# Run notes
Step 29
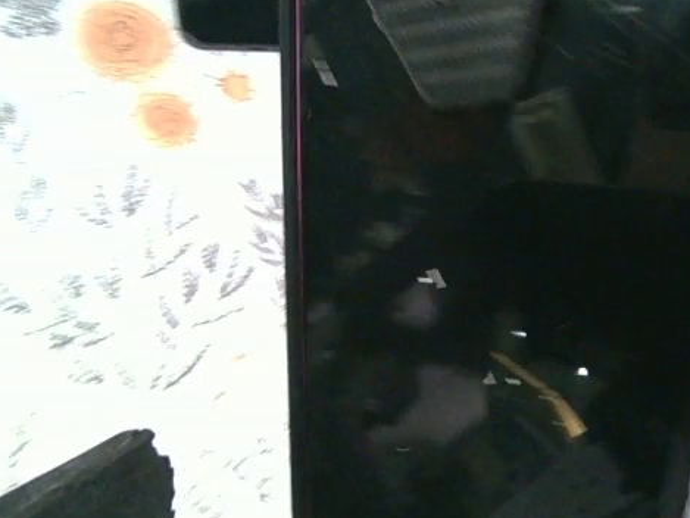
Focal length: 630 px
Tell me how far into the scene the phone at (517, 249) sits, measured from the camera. It's about 9.6 centimetres away.
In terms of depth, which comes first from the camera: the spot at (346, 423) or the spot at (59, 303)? The spot at (346, 423), I think.
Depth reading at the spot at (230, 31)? Around 32.2 centimetres.
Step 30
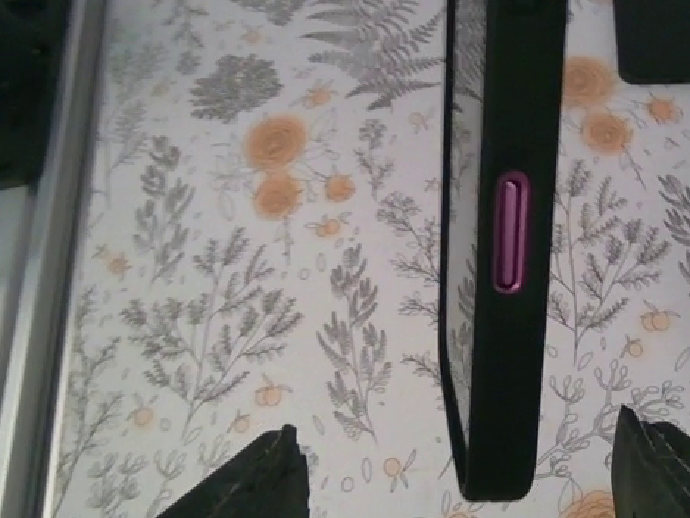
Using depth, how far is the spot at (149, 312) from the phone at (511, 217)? About 32.2 centimetres apart.
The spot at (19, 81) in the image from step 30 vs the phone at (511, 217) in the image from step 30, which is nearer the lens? The phone at (511, 217) in the image from step 30 sits closer.
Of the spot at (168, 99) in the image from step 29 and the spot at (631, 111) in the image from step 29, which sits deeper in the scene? The spot at (168, 99) in the image from step 29, by depth.
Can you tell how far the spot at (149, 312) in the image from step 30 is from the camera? Roughly 38.4 centimetres from the viewpoint.
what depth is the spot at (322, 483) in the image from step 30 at Its depth is about 31.6 centimetres.
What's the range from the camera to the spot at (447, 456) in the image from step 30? 30.4 centimetres from the camera.
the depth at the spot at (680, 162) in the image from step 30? Estimated at 33.3 centimetres.
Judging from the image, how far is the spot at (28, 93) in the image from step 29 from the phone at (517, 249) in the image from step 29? Around 26.8 centimetres.
